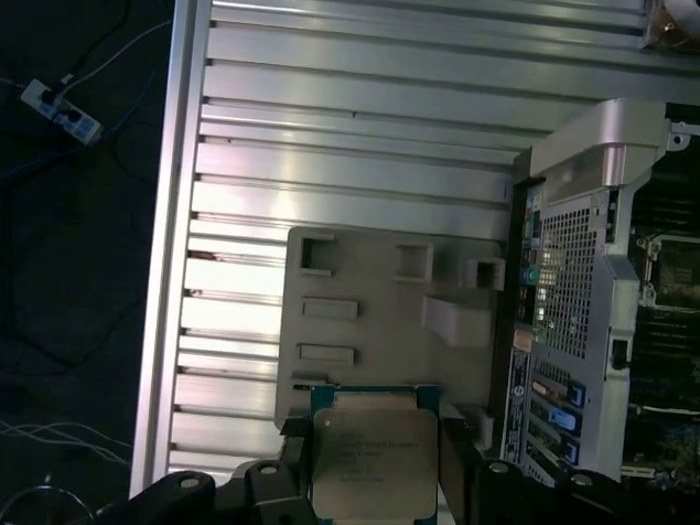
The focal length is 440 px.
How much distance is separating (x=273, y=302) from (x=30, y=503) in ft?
4.273

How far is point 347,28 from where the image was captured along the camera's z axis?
1.472 ft

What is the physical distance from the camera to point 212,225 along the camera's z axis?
444 millimetres

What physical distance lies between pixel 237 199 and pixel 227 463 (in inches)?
10.72

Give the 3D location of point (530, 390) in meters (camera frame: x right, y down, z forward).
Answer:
(0.166, 0.118, 0.397)

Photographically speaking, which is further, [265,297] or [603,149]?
[265,297]

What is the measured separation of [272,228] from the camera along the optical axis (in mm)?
445

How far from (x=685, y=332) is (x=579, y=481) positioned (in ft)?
1.442

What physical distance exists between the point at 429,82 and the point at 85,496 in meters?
1.427

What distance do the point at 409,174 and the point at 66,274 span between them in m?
1.166

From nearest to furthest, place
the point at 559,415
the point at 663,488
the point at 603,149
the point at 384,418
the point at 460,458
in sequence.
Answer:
the point at 460,458, the point at 384,418, the point at 603,149, the point at 559,415, the point at 663,488

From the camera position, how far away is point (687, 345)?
434mm

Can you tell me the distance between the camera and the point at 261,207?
0.445 metres

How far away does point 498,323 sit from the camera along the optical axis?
439 millimetres

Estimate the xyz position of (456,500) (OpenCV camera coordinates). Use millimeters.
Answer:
(29, 65, 117)

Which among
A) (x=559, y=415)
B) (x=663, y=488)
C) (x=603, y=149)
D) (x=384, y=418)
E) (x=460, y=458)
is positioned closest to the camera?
(x=460, y=458)

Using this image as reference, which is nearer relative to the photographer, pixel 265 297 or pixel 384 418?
pixel 384 418

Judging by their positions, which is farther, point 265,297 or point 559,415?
point 265,297

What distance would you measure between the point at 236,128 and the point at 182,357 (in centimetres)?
24.1

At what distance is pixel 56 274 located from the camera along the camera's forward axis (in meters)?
1.221

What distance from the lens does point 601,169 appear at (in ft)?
0.995

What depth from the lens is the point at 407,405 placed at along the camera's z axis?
14.6 centimetres

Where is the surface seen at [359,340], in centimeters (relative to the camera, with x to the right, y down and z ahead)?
(1.0, 7.8, 43.8)
